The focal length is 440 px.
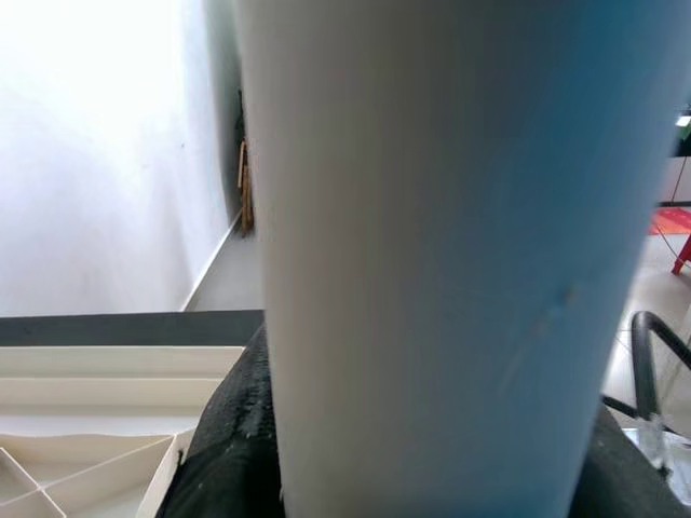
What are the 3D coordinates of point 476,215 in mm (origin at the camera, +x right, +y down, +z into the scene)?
(13, -5, 47)

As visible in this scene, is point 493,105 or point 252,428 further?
point 252,428

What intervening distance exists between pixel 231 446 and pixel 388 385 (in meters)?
0.025

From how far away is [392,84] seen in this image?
4.5 cm

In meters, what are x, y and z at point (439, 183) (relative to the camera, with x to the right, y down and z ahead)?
(0.009, -0.008, 0.046)

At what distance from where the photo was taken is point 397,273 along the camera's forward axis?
0.050 metres

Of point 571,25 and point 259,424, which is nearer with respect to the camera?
point 571,25

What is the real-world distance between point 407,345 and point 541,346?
17 mm

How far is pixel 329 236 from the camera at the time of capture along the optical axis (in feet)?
0.173

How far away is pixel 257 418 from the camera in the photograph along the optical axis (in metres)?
0.065

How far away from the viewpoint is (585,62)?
0.139 feet

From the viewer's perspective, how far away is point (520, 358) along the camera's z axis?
0.178ft

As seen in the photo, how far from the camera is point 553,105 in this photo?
0.044m

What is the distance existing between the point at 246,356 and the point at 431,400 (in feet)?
0.121

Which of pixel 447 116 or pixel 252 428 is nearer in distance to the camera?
pixel 447 116

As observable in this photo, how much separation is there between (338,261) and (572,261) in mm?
27

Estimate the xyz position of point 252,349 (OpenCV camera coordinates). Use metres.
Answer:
(-0.019, 0.017, 0.082)

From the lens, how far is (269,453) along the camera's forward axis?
64 mm

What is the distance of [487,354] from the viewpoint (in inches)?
2.11

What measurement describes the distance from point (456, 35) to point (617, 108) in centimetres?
1.9
